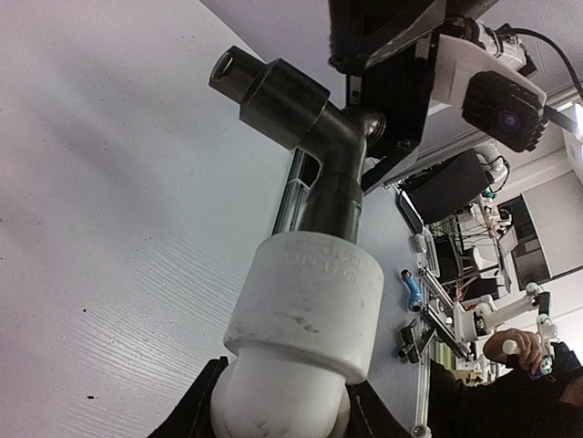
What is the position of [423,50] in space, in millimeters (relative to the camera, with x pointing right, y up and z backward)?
(89, 104, -166)

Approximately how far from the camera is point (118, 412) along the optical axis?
21.6cm

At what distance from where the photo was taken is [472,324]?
851mm

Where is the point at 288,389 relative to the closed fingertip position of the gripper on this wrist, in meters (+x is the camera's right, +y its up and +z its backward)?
(0.001, 0.017, 0.038)

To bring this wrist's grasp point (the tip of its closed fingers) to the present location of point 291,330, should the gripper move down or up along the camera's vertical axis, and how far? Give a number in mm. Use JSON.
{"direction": "up", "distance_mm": 29}

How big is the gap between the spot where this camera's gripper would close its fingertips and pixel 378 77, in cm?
18.4

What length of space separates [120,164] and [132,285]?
13.5 centimetres

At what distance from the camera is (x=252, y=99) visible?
9.7 cm

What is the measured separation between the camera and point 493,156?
1.72 meters

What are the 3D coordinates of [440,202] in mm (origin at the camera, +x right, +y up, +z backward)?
(806, 59, -1459)

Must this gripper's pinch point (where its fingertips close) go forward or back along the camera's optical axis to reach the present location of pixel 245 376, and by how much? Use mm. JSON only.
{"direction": "back", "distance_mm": 34}

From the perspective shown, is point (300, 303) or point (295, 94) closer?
point (300, 303)

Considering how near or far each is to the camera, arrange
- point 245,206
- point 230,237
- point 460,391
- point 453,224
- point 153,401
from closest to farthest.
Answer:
point 153,401, point 230,237, point 245,206, point 460,391, point 453,224

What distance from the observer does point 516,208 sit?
4318mm

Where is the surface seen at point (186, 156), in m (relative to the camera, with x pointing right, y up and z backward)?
(-0.128, 0.075, -0.391)

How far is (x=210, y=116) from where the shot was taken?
451mm

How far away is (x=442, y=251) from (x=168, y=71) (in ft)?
5.99

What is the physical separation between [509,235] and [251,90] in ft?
9.87

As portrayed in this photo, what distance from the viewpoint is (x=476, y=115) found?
6.66 inches

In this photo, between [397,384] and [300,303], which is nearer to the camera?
[300,303]

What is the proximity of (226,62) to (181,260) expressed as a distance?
0.912 ft

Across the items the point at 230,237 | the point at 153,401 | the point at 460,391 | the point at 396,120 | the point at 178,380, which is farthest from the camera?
the point at 460,391

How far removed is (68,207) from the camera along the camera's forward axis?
254 millimetres

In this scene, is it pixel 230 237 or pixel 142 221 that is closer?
pixel 142 221

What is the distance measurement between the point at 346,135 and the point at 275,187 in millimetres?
395

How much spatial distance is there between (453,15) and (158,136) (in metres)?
0.35

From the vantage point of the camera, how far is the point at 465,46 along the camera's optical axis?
6.10 inches
